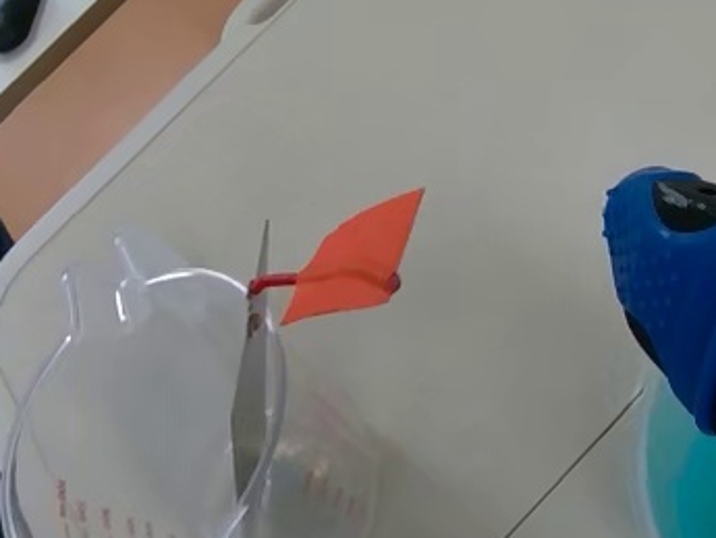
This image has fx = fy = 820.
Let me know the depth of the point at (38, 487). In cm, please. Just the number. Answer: 24.8
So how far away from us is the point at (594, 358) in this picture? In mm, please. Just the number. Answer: 274
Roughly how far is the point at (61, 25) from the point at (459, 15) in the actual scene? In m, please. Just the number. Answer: 0.645
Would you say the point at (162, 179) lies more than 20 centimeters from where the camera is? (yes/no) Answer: Yes
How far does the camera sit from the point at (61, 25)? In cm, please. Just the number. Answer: 86.3
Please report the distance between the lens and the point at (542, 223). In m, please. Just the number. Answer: 0.301
